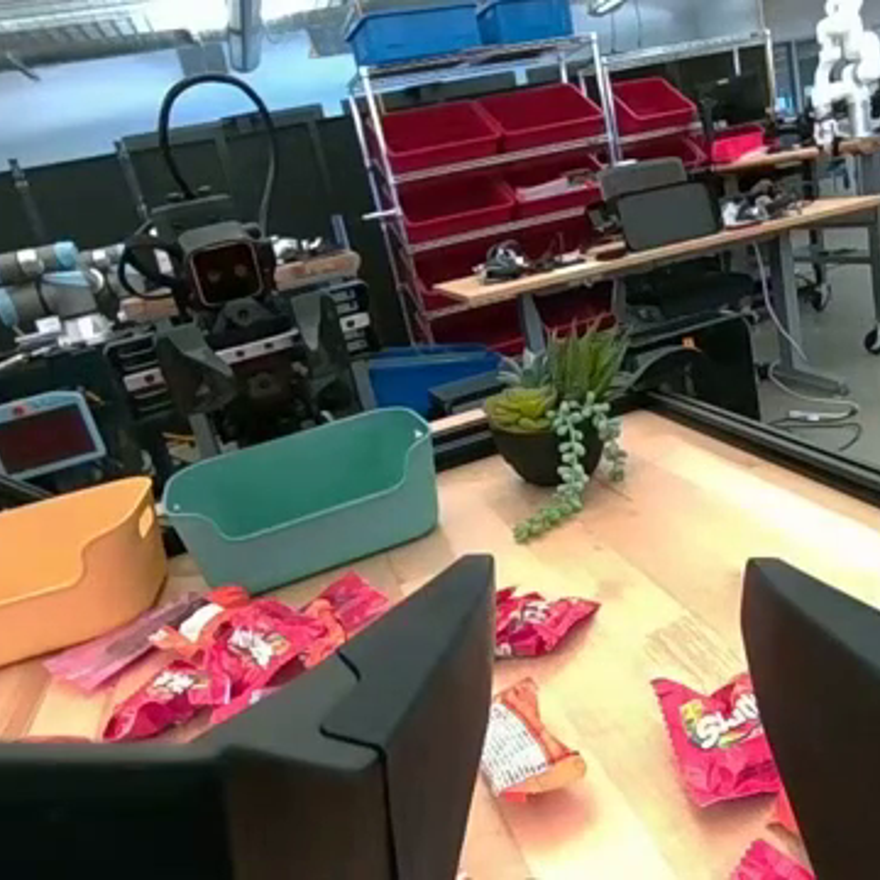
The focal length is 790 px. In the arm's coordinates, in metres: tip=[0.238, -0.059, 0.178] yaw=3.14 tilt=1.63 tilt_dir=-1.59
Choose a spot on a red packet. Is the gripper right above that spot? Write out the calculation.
Red packet: pixel (710, 722)
Where the gripper would land: below the image
Gap right in the image: about 0.020 m
Gap up in the image: about 0.187 m
Image right, in the arm's axes = (cos(yaw), sin(yaw)) = (cos(3.14), sin(3.14)) = (-1.000, 0.002)
Image up, in the arm's axes = (-sin(yaw), cos(yaw)) = (-0.002, -1.000)
Move = gap right * image right + gap up * image up = 0.020 * (-1.000, 0.002) + 0.187 * (-0.002, -1.000) = (-0.020, -0.187) m
Goal = tip + move = (0.238, -0.059) + (-0.020, -0.187) = (0.218, -0.246) m
Length of the move = sqrt((-0.020)^2 + (-0.187)^2) = 0.188 m
Lined up (within 0.02 m)? 0.188 >= 0.02, so no
